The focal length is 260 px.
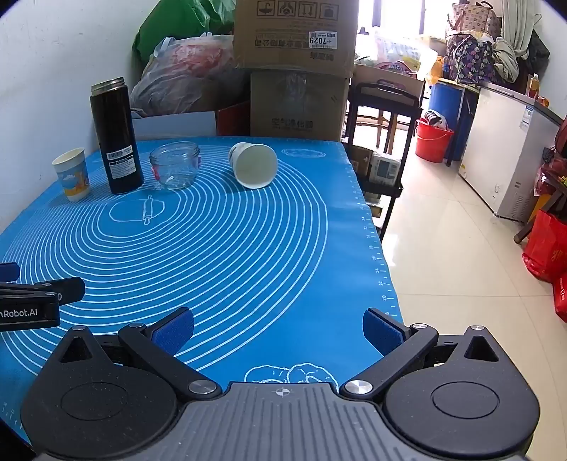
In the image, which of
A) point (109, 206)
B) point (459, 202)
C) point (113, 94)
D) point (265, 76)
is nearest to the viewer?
point (113, 94)

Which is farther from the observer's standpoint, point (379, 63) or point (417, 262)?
point (417, 262)

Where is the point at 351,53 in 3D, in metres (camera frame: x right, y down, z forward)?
(0.141, -0.408, 0.427)

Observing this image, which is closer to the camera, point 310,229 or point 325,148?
point 310,229

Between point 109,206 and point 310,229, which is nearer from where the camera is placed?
point 310,229

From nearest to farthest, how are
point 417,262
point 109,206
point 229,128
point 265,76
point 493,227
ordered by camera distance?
1. point 109,206
2. point 265,76
3. point 229,128
4. point 417,262
5. point 493,227

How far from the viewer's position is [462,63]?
4.236ft

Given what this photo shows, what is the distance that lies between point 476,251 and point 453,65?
62.17 inches

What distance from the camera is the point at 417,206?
132.0cm

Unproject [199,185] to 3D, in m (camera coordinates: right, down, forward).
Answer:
(-0.136, -0.103, 0.406)

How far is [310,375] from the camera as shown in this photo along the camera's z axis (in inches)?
7.30

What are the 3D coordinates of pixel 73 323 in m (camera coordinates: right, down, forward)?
(-0.212, 0.075, 0.197)

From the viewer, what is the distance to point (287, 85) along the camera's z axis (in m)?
0.565

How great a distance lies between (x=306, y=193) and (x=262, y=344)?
0.828 feet

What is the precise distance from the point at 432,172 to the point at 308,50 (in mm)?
1686

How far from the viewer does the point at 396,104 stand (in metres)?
0.584

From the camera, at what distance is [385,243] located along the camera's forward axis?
1.062 metres

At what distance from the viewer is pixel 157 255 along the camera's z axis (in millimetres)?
278

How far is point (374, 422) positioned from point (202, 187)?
409 millimetres

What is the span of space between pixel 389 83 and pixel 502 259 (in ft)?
3.505

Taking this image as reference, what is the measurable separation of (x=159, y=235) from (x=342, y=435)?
318 millimetres

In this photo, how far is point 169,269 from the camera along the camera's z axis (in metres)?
0.263

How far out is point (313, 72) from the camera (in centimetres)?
47.2
